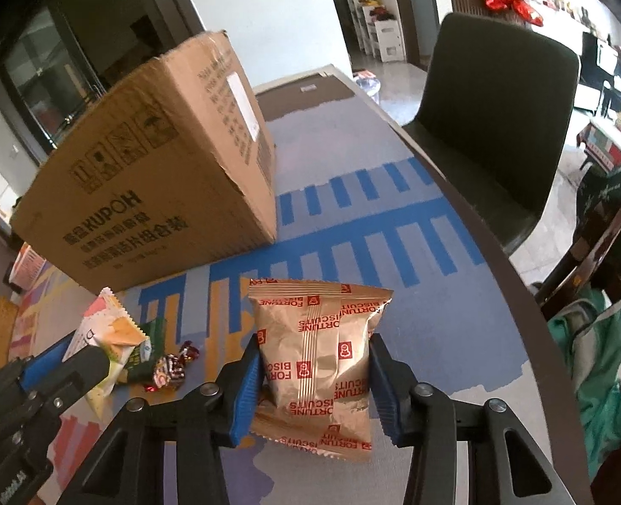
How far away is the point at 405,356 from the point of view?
0.125m

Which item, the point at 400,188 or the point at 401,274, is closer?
the point at 401,274

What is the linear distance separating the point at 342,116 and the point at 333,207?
164mm

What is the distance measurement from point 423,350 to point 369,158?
173mm

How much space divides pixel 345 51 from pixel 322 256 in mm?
1308

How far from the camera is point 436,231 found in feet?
0.538

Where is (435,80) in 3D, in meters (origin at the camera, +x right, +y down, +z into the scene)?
(0.299, -0.429, 0.482)

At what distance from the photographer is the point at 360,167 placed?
0.222m

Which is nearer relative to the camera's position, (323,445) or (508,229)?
(323,445)

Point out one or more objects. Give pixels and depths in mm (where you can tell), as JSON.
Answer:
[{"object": "green bag", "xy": [587, 359]}, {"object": "box", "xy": [151, 172], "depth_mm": 122}, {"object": "wrapped candy", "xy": [170, 368], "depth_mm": 139}, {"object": "dark chair", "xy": [494, 105], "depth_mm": 360}]

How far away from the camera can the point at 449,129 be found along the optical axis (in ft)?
1.706

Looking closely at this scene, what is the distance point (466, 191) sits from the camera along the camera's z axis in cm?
46.5

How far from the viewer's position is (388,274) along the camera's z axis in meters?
0.156

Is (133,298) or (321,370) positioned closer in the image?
(321,370)

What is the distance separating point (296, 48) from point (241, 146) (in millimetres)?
1222

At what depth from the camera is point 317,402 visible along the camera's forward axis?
8.6 cm

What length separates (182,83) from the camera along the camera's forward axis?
9.3 cm

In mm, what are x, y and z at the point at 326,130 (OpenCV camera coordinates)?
(17, -143, 280)
